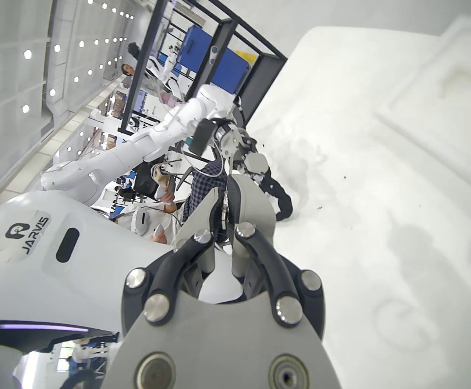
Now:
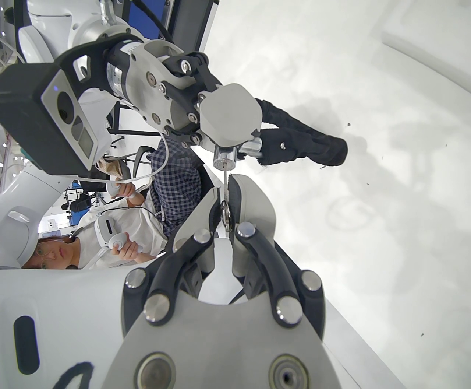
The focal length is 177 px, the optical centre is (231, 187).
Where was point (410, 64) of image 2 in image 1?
[398, 139]
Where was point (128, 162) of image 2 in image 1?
[177, 179]
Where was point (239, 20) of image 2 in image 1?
[286, 92]
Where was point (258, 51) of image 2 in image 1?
[293, 115]
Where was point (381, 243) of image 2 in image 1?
[355, 287]
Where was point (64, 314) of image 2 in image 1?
[97, 242]
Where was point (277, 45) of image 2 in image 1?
[306, 113]
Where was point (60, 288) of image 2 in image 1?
[103, 227]
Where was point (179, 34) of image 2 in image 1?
[248, 93]
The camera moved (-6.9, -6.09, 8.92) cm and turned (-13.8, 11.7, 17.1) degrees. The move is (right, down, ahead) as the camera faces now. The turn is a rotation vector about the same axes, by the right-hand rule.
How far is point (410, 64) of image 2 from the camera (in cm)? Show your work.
Same point in image 1: (398, 139)
Lens distortion: too large to triangulate
Depth by eye ≈ 22.7 cm
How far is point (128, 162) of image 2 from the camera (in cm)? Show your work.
Same point in image 1: (177, 179)
Lens distortion: small
Corrected for the turn = (177, 179) rotated by (13.8, -11.7, -17.1) degrees = (125, 157)
Parallax in y = 157 − 162 = -5 px, too small to triangulate
Depth by eye ≈ 214.1 cm
